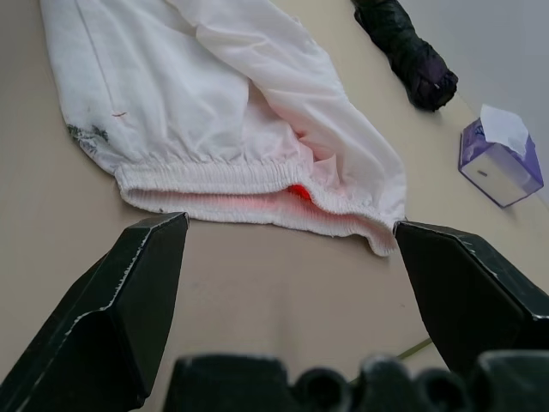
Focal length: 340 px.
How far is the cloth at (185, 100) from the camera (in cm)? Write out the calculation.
Physical size ≈ 26.3 cm
Edge pixels: (55, 76), (382, 138)
Size in the image = √((382 - 55)² + (138 - 76)²) = 333 px
Depth = focal length · physical size / size in the image = 340 · 26.3 / 333 = 26.9 cm
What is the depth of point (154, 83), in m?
0.260
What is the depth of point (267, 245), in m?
0.236
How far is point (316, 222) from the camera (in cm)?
26.5
